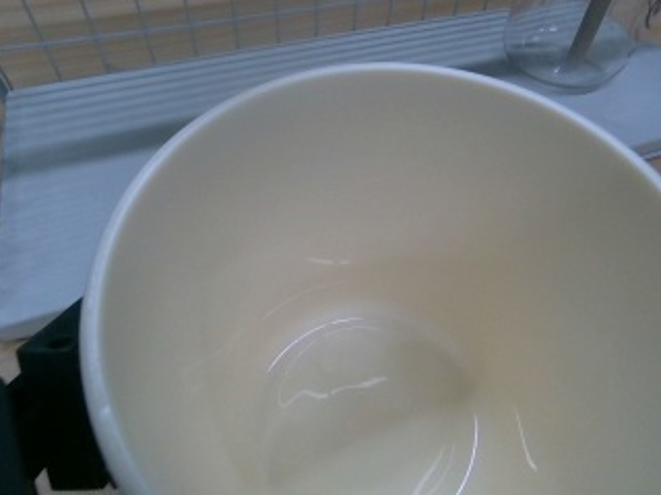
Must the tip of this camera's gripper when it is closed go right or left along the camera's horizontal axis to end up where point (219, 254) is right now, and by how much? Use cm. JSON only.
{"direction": "left", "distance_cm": 3.3}

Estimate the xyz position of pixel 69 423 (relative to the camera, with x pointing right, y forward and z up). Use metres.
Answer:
(-0.039, 0.066, -0.026)

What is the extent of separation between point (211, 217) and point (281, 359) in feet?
0.169

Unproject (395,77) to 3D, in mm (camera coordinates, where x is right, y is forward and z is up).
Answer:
(13, 90, 34)

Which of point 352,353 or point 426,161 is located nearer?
point 426,161

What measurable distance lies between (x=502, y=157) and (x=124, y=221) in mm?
74

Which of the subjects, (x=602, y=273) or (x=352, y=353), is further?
(x=352, y=353)

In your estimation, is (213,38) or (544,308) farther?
(213,38)

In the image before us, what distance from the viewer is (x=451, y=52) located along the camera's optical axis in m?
0.277

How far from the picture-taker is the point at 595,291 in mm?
87

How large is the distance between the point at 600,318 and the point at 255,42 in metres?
0.275

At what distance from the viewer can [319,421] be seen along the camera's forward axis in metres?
0.115

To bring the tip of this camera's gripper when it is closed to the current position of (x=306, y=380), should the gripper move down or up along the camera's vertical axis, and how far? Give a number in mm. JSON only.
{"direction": "down", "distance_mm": 29}

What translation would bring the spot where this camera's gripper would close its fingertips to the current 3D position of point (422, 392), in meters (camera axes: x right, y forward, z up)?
(0.015, 0.008, -0.032)

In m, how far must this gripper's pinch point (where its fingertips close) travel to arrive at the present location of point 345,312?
0.024

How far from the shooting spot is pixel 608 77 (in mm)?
251

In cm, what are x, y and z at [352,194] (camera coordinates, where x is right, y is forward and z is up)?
(0.5, 10.6, 1.2)

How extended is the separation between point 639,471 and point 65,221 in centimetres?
20.3

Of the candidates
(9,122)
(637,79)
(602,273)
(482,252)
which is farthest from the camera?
(637,79)

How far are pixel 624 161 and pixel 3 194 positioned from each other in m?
0.226

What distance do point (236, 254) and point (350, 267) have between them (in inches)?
1.48

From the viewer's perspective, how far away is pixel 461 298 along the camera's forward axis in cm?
12.0

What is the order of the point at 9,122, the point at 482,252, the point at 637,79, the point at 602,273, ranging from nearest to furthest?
the point at 602,273 < the point at 482,252 < the point at 9,122 < the point at 637,79

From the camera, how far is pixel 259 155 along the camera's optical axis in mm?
91

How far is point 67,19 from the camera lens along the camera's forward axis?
1.035ft

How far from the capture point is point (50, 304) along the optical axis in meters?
0.163

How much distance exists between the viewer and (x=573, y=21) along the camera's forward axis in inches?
8.94
